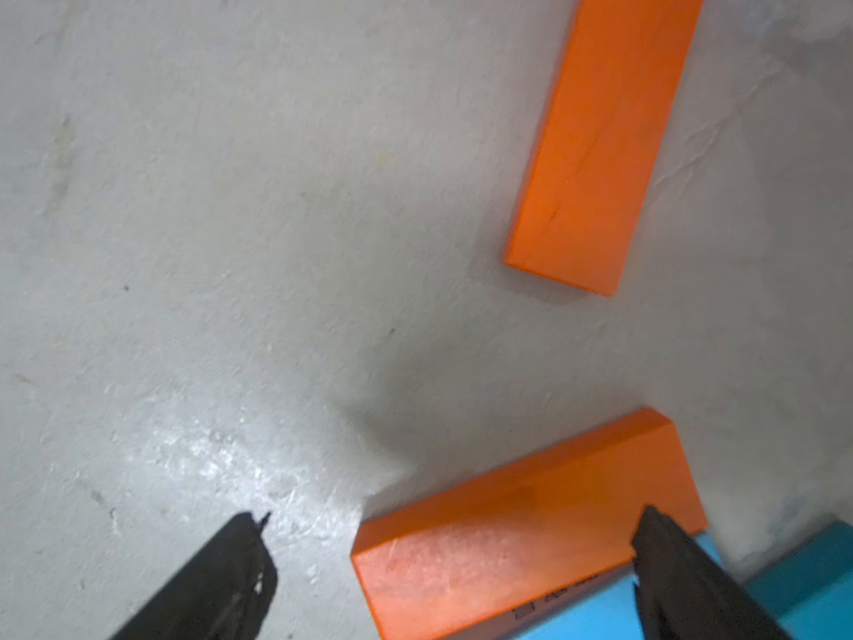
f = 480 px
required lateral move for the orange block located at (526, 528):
right
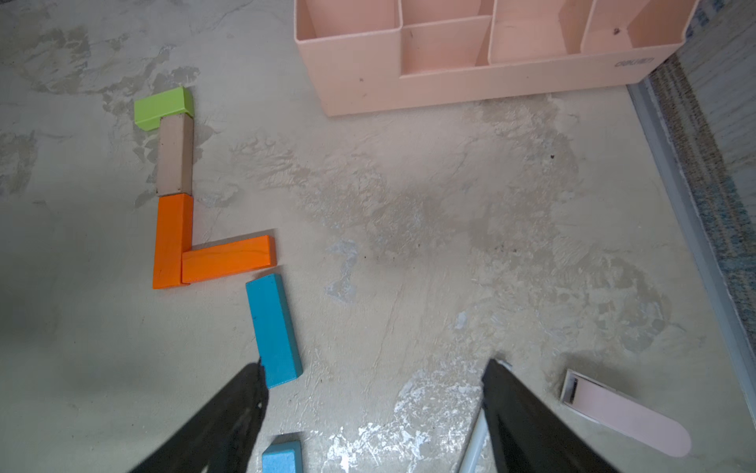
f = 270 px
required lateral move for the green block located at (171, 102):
left
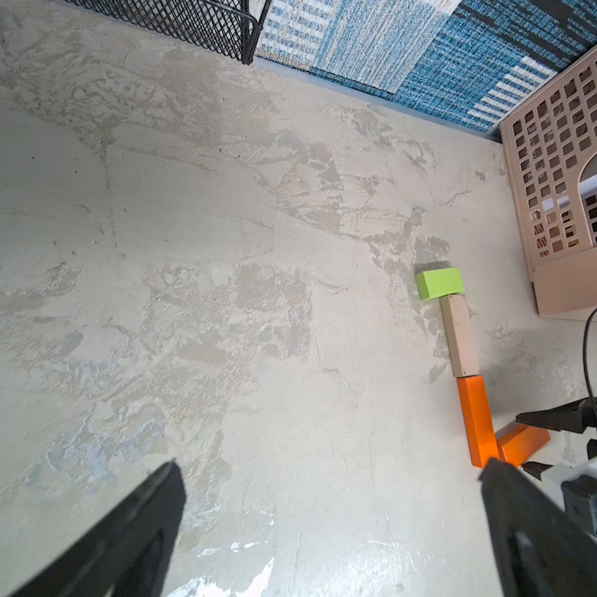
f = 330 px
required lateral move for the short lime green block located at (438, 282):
right
